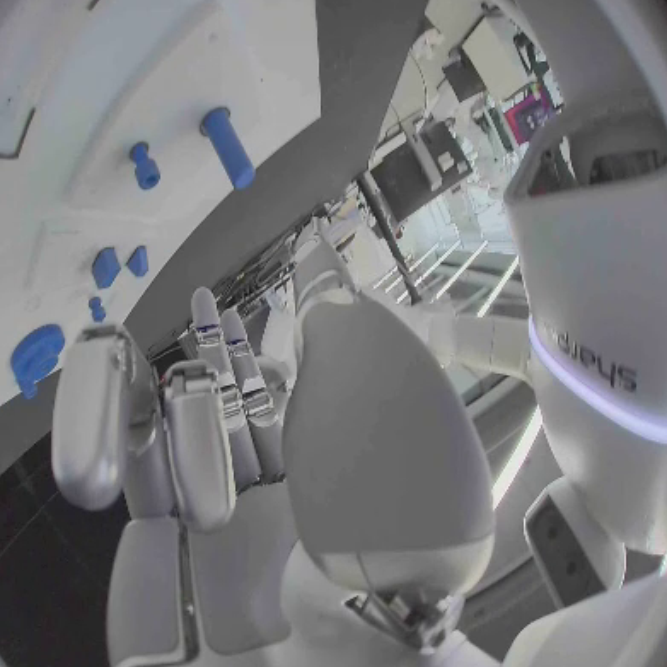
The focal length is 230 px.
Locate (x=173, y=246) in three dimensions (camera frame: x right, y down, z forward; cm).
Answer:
(-17.7, -8.1, 21.1)

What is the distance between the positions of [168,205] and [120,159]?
0.237 ft

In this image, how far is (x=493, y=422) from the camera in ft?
9.53

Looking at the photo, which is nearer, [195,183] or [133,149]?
[133,149]

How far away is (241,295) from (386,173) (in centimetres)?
101.0

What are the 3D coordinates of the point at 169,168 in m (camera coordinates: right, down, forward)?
(-0.108, -0.092, 0.116)

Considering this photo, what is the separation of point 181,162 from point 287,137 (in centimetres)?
11.7

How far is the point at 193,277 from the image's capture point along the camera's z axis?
37.2 cm

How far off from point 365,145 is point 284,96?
29.6cm

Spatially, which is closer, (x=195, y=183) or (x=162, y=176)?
(x=162, y=176)

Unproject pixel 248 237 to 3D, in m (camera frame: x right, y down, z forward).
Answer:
(-0.166, -0.153, 0.421)

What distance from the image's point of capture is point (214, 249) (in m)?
0.34

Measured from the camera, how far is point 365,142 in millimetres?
367

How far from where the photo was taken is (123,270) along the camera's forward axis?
0.524 ft

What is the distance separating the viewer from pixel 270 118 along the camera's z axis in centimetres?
15.5

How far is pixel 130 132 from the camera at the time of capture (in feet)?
0.23

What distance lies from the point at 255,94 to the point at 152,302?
12.47 inches

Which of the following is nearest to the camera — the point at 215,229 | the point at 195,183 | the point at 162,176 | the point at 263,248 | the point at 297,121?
the point at 162,176

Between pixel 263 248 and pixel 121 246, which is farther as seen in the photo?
pixel 263 248

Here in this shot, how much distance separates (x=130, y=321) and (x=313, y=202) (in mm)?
443

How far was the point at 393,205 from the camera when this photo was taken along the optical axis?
49.07 inches

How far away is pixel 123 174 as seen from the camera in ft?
0.28

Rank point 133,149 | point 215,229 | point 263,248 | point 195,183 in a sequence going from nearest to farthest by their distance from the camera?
point 133,149
point 195,183
point 215,229
point 263,248
